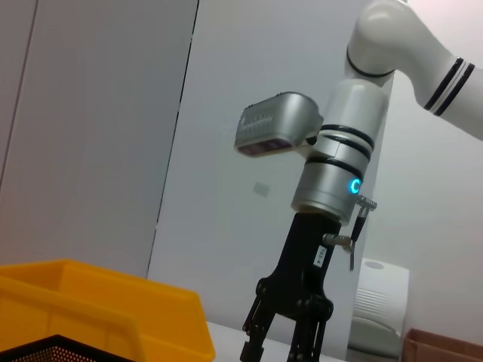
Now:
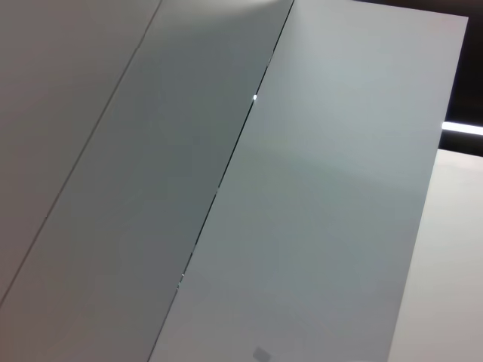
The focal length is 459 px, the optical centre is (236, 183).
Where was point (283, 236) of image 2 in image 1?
[265, 73]
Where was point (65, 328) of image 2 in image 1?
[71, 190]
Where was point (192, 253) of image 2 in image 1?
[179, 107]
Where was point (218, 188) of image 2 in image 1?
[192, 35]
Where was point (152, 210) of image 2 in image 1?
[127, 67]
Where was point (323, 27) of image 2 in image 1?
out of view
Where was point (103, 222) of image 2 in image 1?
[78, 85]
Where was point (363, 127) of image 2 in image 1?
out of view
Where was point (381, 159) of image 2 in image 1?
out of view
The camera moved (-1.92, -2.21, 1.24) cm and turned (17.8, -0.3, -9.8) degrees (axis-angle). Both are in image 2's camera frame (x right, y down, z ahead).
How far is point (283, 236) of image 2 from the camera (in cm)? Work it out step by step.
Same point in image 1: (265, 73)
Lens distortion: small
With the camera's turn undone = (265, 73) rotated by (-17.8, 0.3, 9.8) degrees = (273, 224)
Disparity in y = 224 − 236 = -12 px
Pixels from centre = 224 − 183 = 41 px
Depth = (focal length × move down − pixels from centre × move ahead) ÷ disparity = (459 × (-2.21) − 41 × 1.24) ÷ (-12) = (-1014.39 − 50.84) ÷ (-12) = -1065.23 ÷ (-12) = 88.8 cm
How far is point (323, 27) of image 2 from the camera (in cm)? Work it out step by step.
Same point in image 1: out of view, so can't triangulate
Depth by eye ≈ 105.9 cm
